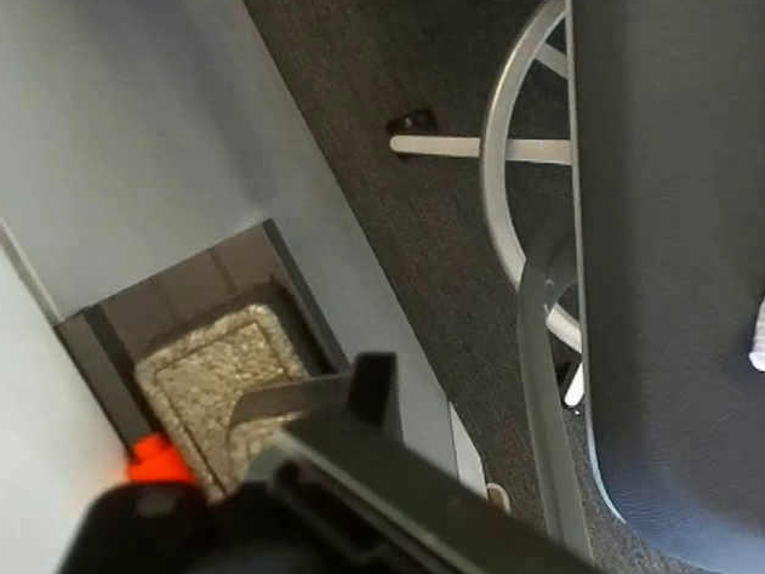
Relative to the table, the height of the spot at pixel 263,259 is 14.4cm.
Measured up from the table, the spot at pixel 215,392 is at 16.2cm.
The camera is 44.3cm above the table.
